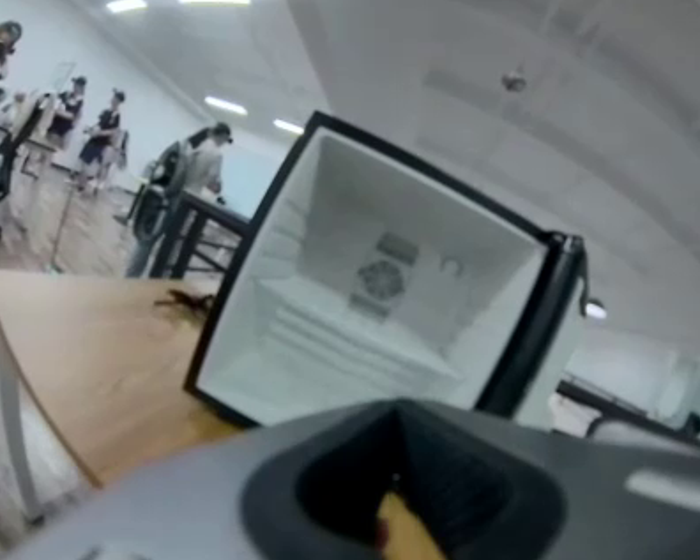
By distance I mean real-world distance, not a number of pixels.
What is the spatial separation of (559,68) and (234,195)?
209.14 inches

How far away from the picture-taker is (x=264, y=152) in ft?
15.847

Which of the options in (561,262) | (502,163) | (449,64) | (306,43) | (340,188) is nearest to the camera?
(561,262)

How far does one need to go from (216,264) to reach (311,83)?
312.5 centimetres

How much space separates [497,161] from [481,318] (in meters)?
3.906

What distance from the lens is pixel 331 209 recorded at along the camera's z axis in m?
0.537

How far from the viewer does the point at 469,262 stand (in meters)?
0.523

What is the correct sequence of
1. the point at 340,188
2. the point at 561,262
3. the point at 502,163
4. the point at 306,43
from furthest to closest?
the point at 502,163, the point at 306,43, the point at 340,188, the point at 561,262

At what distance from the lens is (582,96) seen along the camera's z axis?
1663mm

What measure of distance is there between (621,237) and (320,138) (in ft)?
17.160

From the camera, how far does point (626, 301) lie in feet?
11.375

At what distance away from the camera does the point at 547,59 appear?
1.573 meters

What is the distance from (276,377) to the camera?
0.478 m

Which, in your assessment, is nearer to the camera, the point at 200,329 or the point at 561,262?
the point at 561,262

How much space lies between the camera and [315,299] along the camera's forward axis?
0.544 meters

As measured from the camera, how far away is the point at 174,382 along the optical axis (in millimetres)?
405

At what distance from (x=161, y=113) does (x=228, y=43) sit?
205.7 cm

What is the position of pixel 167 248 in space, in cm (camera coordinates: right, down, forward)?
(-93.9, -15.2, 125.6)

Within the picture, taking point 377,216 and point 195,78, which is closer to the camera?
point 377,216

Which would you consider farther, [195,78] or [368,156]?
[195,78]

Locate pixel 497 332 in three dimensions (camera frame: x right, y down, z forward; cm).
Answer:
(21.1, 8.0, 34.6)

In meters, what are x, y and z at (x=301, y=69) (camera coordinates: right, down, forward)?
(-0.694, -2.635, 2.838)

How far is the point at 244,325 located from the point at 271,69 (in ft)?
13.139
